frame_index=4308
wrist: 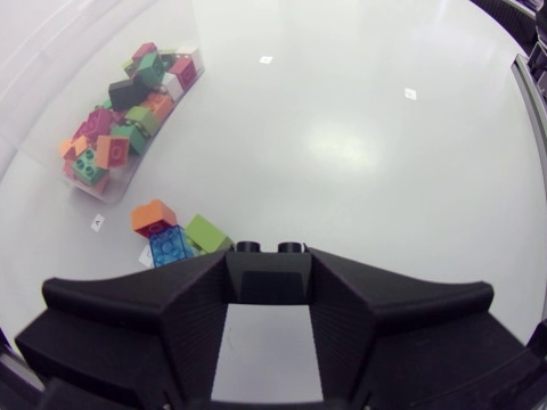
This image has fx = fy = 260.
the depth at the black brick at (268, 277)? 0.093 meters.
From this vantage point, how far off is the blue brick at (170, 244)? 0.203 meters.
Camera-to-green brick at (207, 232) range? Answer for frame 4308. 0.189 meters.
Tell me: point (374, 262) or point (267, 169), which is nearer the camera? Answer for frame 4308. Point (374, 262).
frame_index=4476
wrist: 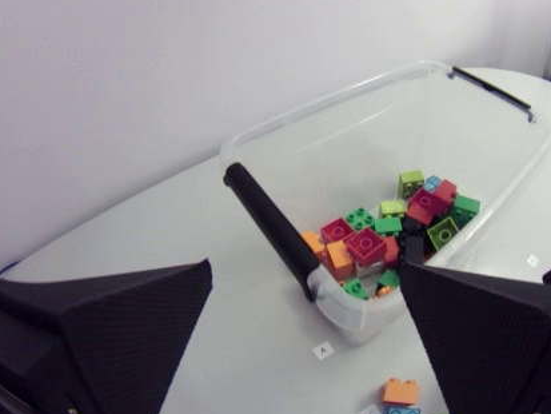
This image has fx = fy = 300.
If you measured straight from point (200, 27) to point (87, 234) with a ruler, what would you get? 0.392 meters.
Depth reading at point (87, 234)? 0.463 meters.
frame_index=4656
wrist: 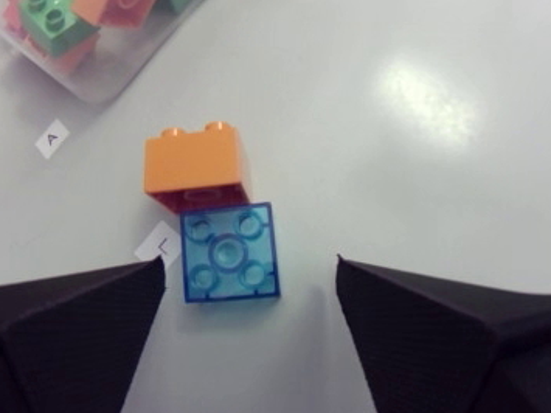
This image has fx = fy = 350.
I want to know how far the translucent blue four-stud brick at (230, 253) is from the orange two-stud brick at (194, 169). 0.029 meters.
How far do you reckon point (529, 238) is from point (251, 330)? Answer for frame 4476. 0.384 meters.
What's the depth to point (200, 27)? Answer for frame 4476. 0.384 meters.
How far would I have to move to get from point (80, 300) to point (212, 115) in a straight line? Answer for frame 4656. 0.104 meters.
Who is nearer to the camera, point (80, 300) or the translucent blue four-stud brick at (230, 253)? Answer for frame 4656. Point (80, 300).
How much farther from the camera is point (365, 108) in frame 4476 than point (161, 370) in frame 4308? 0.251 meters.
